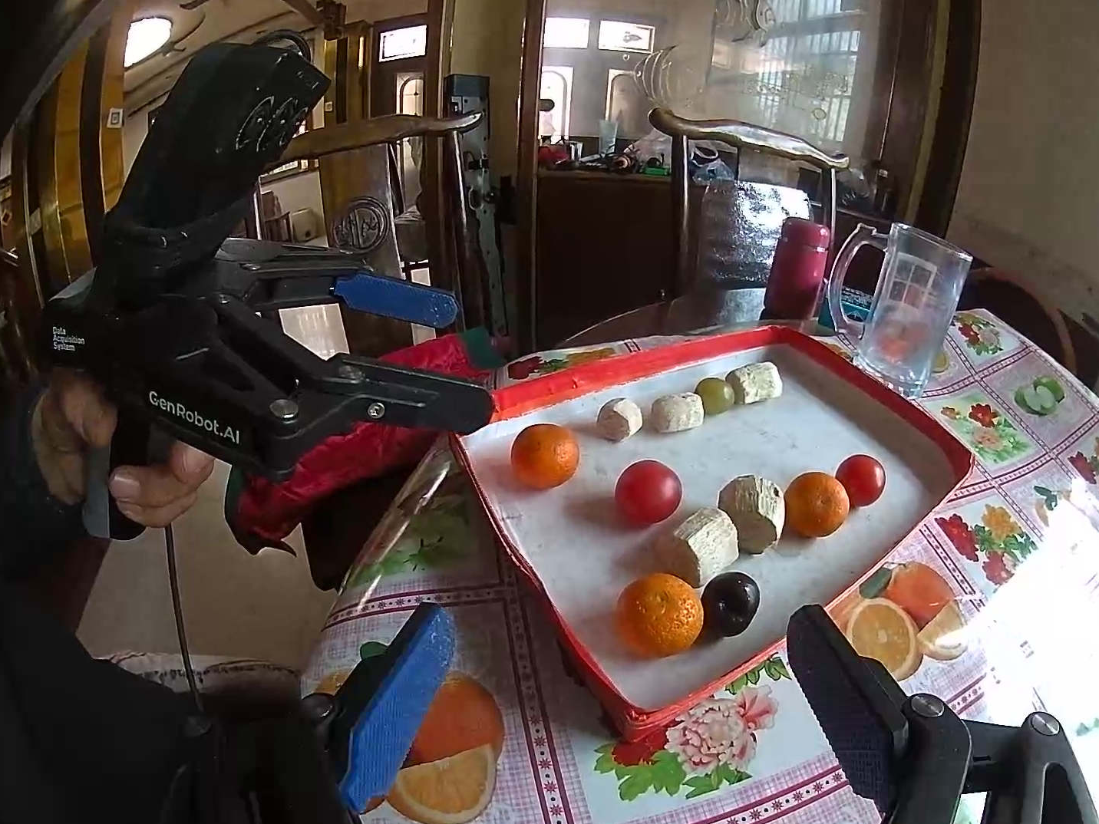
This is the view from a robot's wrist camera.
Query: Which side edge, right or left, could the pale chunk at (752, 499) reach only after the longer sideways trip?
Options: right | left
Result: left
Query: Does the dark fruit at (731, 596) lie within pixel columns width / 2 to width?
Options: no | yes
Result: yes
